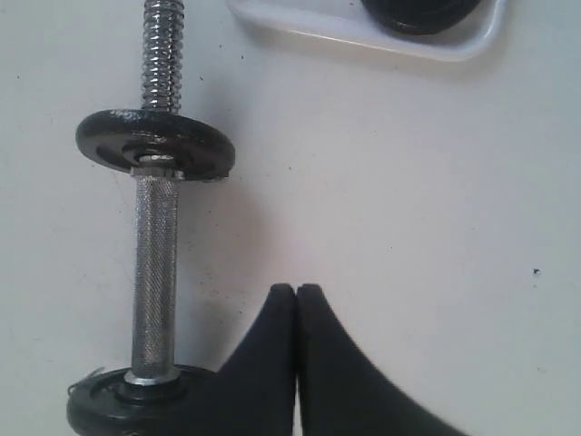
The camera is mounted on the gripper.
Q: Nudging the bar at (155, 262) sideways with fingers on its left side in the camera's view: away from the gripper or toward the gripper?
A. toward the gripper B. away from the gripper
A: A.
Q: Is the bar at (155, 262) less or more of a hazard to an arm working on the left side of the view than to one on the right?
A. more B. less
A: A.
Q: Hooking the black plate at (418, 14) and towing it rightward across the picture would take it which way, away from the centre or toward the centre?
A. toward the centre B. away from the centre
A: B.
